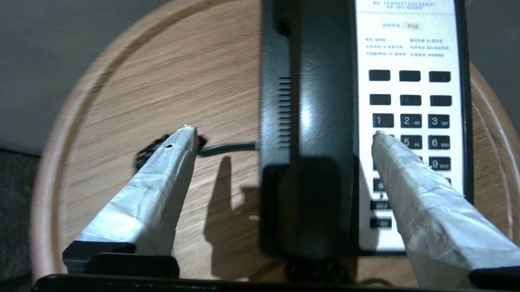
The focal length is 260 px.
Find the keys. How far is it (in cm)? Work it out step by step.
Pixel: (410, 121)
Endpoints: (400, 121), (421, 121)
Apparent size = 421 - 400 = 21 px
Actual size ≈ 1.5 cm
Depth = focal length * actual size / apparent size = 260 * 1.5 / 21 = 18.6 cm
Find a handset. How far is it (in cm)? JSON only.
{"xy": [320, 133], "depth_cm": 16.3}
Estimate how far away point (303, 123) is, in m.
0.163
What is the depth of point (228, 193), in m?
0.211
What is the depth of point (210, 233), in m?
0.208
